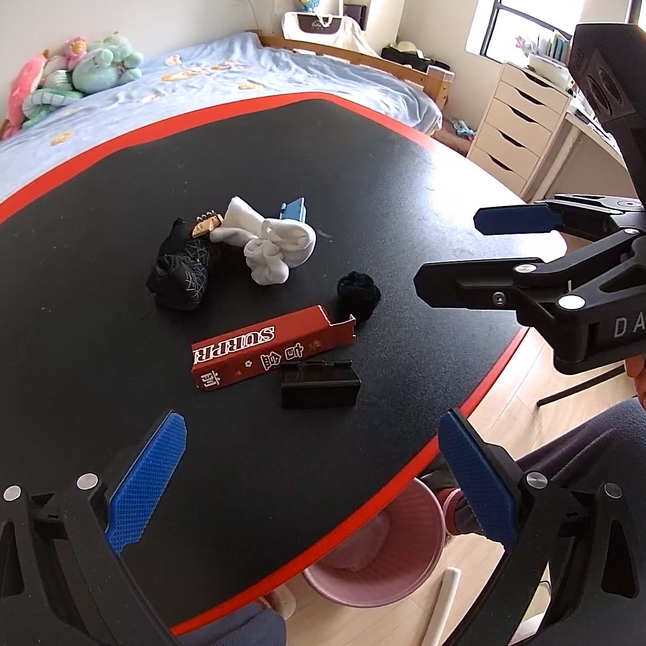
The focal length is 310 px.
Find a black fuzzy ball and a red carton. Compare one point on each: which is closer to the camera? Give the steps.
Black fuzzy ball: at (358, 294), depth ~ 18.5 cm
Red carton: at (271, 346), depth ~ 16.4 cm
Compare the depths: 16.4 < 18.5
Closer to the camera: red carton
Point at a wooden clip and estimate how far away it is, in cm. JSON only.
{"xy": [206, 223], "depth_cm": 18.0}
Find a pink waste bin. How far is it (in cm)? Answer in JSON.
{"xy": [376, 565], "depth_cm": 41.8}
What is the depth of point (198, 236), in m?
0.173
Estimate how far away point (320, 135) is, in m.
0.341
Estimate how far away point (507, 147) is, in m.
1.047
